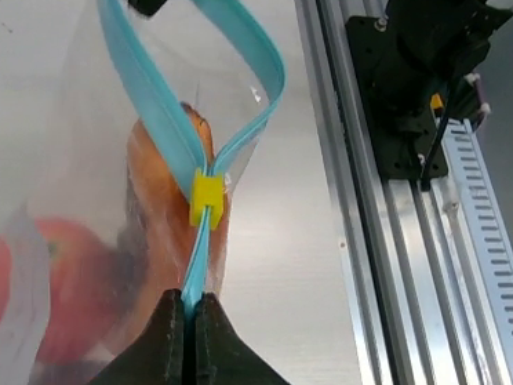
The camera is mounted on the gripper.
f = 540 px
Turn the image a quarter turn counterclockwise. Which of the yellow slider at column 207, row 198 or the zipper at column 149, row 95 would then be further left? -> the zipper
Would rotating the camera to the right push the zipper at column 149, row 95 further from the centre of view? -> yes
In OpenGL-style texture coordinates with v = 0 at the bottom of the image, which has the greater v, the zipper at column 149, row 95 or the yellow slider at column 207, row 198? -> the zipper
